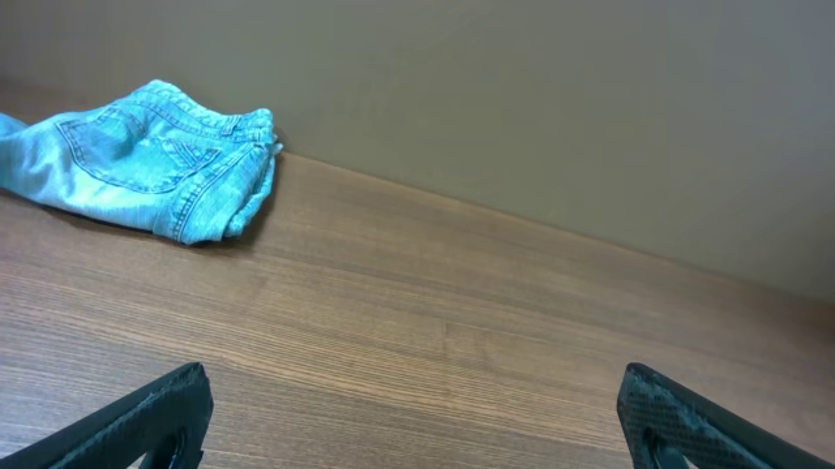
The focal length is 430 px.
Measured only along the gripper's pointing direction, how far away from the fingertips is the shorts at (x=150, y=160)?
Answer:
About 34.6 centimetres, forward only.
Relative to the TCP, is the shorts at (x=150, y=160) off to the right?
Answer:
no
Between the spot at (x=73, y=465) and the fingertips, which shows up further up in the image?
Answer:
In the image, the fingertips appear further up.
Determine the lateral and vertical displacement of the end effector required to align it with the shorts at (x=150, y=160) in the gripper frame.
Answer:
It's 27.3 centimetres left and 4.8 centimetres down in the gripper's frame.
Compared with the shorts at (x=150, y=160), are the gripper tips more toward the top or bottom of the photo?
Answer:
The gripper tips are nearer the bottom of the photo than the shorts at (x=150, y=160).
